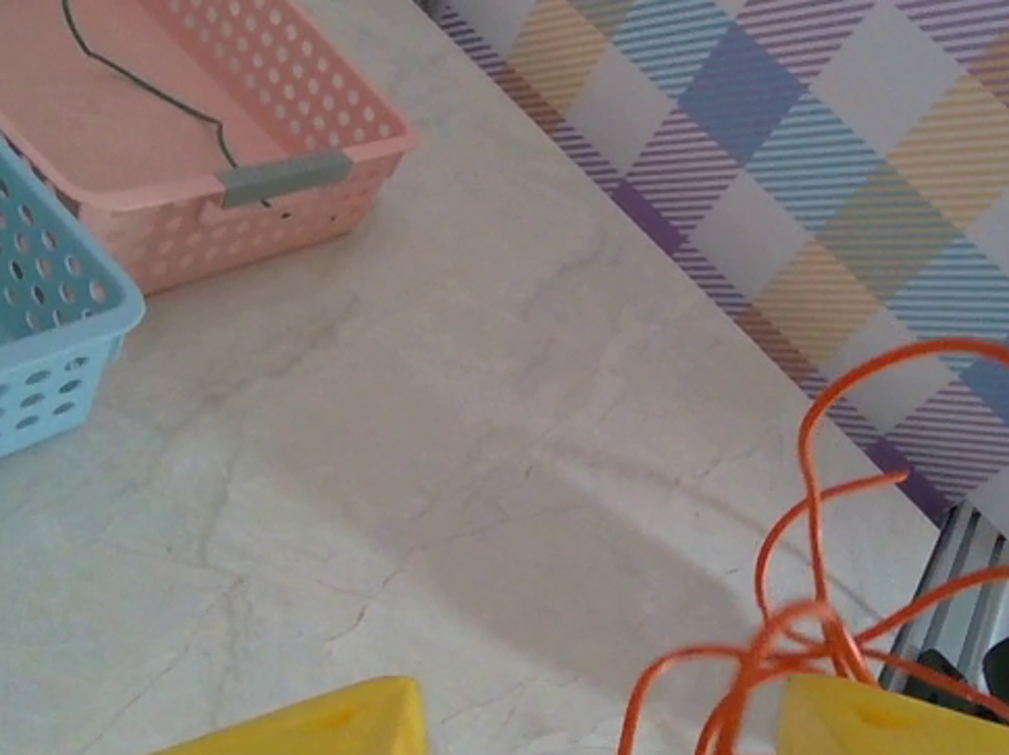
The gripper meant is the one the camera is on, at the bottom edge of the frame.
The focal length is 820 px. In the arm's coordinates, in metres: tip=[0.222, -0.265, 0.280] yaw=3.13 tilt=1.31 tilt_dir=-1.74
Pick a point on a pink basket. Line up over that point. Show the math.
Pink basket: at (286, 177)
Where the gripper would land: below the image
Offset right in the image ≈ -0.078 m
Offset up in the image ≈ 0.321 m
Image right, in the arm's axes = (cos(yaw), sin(yaw)) = (cos(3.13), sin(3.13)) = (-1.000, 0.012)
Image up, in the arm's axes = (-sin(yaw), cos(yaw)) = (-0.012, -1.000)
Move = offset right · image right + offset up · image up = -0.078 · (-1.000, 0.012) + 0.321 · (-0.012, -1.000) = (0.074, -0.322) m
New position = tip + move = (0.222, -0.265) + (0.074, -0.322) = (0.296, -0.587) m
Distance to move = √(0.074² + (-0.322)²) = 0.330 m
Lined up already (within 0.02 m)? 0.330 ≥ 0.02, so no
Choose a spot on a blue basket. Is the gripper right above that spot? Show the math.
Blue basket: at (36, 315)
Where the gripper would land: below the image
Offset right in the image ≈ -0.145 m
Offset up in the image ≈ 0.235 m
Image right, in the arm's axes = (cos(yaw), sin(yaw)) = (cos(3.13), sin(3.13)) = (-1.000, 0.012)
Image up, in the arm's axes = (-sin(yaw), cos(yaw)) = (-0.012, -1.000)
Move = offset right · image right + offset up · image up = -0.145 · (-1.000, 0.012) + 0.235 · (-0.012, -1.000) = (0.142, -0.237) m
New position = tip + move = (0.222, -0.265) + (0.142, -0.237) = (0.364, -0.502) m
Distance to move = √(0.142² + (-0.237)²) = 0.276 m
Lined up (within 0.02 m)? 0.276 ≥ 0.02, so no
